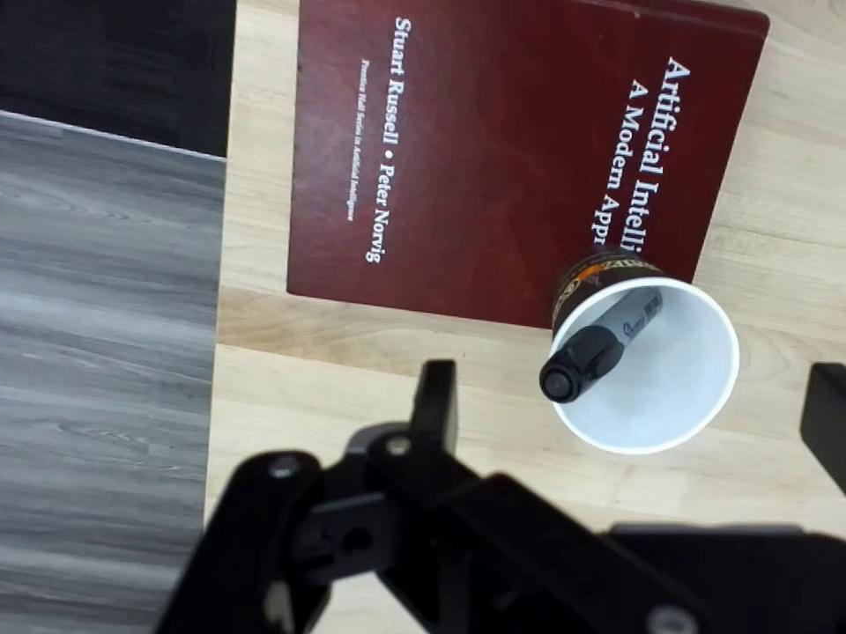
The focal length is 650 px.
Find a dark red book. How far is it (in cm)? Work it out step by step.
Position in the image: (517, 126)
Opposite edges: (296, 148), (724, 169)
Size in the image = √((724 − 296)² + (169 − 148)²) = 429 px
Real size ≈ 24.0 cm
Depth = focal length × real size / size in the image = 650 × 24.0 / 429 = 36.4 cm
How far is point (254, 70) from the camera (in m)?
0.37
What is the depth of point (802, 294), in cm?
44.3
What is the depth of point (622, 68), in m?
0.34
